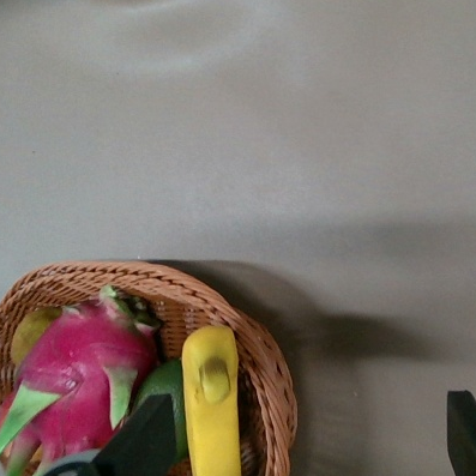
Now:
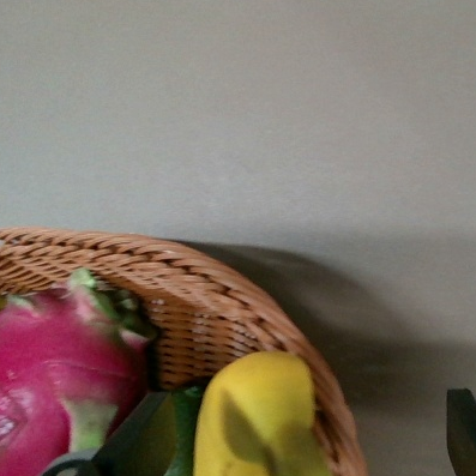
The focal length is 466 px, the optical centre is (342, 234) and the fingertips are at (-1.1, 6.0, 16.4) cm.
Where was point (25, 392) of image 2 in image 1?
[81, 364]
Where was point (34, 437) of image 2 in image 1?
[89, 389]
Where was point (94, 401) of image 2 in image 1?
[122, 367]
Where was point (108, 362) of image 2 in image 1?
[129, 344]
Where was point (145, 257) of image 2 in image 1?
[145, 275]
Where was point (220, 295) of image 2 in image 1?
[191, 296]
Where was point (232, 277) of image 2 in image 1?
[196, 284]
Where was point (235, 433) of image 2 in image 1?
[195, 371]
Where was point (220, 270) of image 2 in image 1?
[189, 280]
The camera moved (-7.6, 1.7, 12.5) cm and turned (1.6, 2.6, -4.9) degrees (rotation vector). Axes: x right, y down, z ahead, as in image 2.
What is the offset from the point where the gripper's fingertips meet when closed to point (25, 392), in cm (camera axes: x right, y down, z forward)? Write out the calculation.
In image 1: (81, 364)
Lens distortion: small
Without the rotation = (81, 364) rotated by (-1.6, -2.6, 4.9) degrees = (39, 357)
Parallax in y = 357 - 392 = -35 px
Pixels from centre = 357 - 234 = 123 px
Depth = (focal length * move down - pixels from centre * move ahead) / parallax = (466 * 1.7 - 123 * 12.5) / (-35) = (792.2 - 1537.5) / (-35) = -745.3 / (-35) = 21.3 cm
Right of the camera ~ -14.6 cm
Down from the camera ~ 7.4 cm
Offset = (right, down, depth) - fingertips = (-14.6, 7.4, 21.3) - (-1.1, 6.0, 16.4) = (-13.5, 1.4, 4.9) cm
Between the fingers? no
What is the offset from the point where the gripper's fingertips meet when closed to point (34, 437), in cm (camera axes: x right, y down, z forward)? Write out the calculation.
In image 1: (89, 389)
Lens distortion: small
Without the rotation = (89, 389) rotated by (-1.6, -2.6, 4.9) degrees = (45, 384)
Parallax in y = 384 - 437 = -53 px
Pixels from centre = 384 - 234 = 150 px
Depth = (focal length * move down - pixels from centre * move ahead) / parallax = (466 * 1.7 - 150 * 12.5) / (-53) = (792.2 - 1875) / (-53) = -1082.8 / (-53) = 20.4 cm
Right of the camera ~ -13.7 cm
Down from the camera ~ 9.0 cm
Offset = (right, down, depth) - fingertips = (-13.7, 9.0, 20.4) - (-1.1, 6.0, 16.4) = (-12.6, 3.0, 4.0) cm
Between the fingers? no
